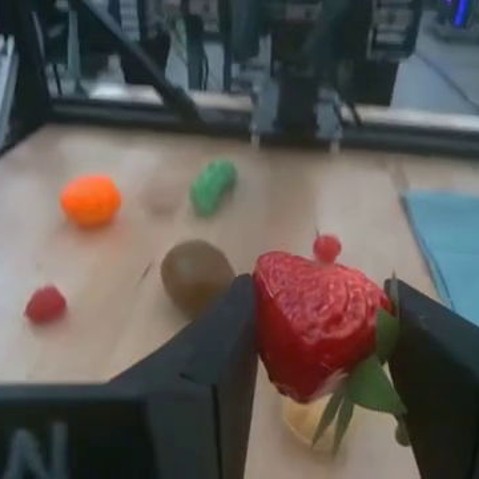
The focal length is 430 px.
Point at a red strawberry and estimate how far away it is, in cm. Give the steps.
Location: (321, 301)
Opposite edges: (297, 400), (328, 264)
Size in pixels = sqrt((328 - 297)^2 + (400 - 264)^2) = 139 px
Real size ≈ 3.1 cm
Depth = focal length * real size / size in pixels = 430 * 3.1 / 139 = 9.6 cm
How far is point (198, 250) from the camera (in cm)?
31.7
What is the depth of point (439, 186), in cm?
52.6
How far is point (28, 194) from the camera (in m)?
0.447
